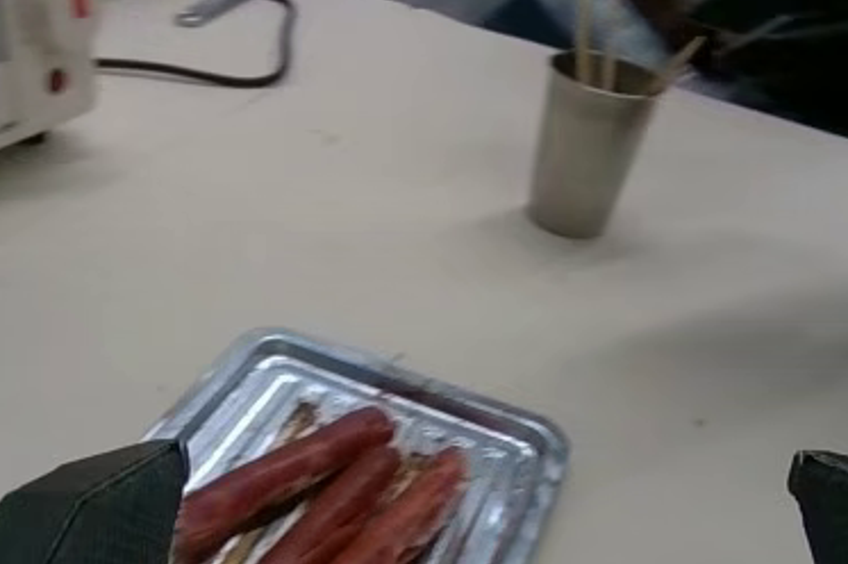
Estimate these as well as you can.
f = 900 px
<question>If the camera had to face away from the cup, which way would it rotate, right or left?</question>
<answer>Left</answer>
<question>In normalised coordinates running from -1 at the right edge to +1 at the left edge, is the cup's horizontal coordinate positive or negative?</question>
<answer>Negative</answer>
